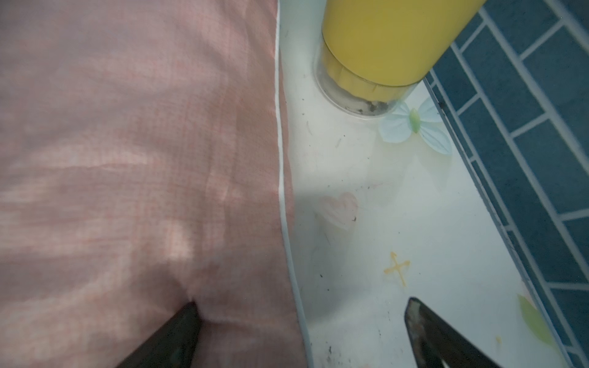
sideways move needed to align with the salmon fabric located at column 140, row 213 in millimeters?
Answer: left 62 mm
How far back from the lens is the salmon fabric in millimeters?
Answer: 82 mm
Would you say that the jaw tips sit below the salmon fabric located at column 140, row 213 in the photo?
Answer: yes
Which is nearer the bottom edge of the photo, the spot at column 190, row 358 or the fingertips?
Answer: the spot at column 190, row 358
